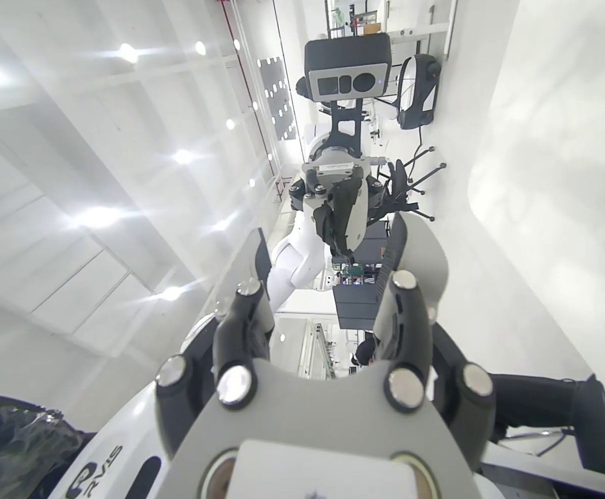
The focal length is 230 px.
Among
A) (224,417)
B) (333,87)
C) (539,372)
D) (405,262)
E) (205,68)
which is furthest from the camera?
(205,68)

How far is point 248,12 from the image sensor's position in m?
5.43

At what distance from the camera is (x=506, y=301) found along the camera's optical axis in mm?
1277

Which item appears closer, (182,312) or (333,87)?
(333,87)

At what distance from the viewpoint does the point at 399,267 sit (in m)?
0.09

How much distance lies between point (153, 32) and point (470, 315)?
6731mm

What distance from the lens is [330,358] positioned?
6.48 m

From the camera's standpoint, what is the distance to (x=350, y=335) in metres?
6.11

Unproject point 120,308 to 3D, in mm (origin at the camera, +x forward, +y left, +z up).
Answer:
(4515, 3242, -1024)

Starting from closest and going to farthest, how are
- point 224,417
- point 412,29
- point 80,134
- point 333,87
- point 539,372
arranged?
point 224,417
point 333,87
point 539,372
point 412,29
point 80,134

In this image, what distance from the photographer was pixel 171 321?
16.952ft

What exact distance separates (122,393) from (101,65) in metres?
5.55

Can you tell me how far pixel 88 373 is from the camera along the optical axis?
417.5 centimetres

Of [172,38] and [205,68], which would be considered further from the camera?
[205,68]

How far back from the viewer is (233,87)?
19.151 ft

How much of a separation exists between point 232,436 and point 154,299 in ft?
19.03

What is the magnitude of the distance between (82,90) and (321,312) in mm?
6329

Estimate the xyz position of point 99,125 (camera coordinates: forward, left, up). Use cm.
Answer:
(372.2, 321.6, 201.7)

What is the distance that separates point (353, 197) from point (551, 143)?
0.22 meters

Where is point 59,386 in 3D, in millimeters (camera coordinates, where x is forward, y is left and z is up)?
(3881, 3566, -1990)

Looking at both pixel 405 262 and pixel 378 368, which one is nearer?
pixel 378 368

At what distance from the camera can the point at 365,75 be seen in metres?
0.15

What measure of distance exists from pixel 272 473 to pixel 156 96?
19.397 feet
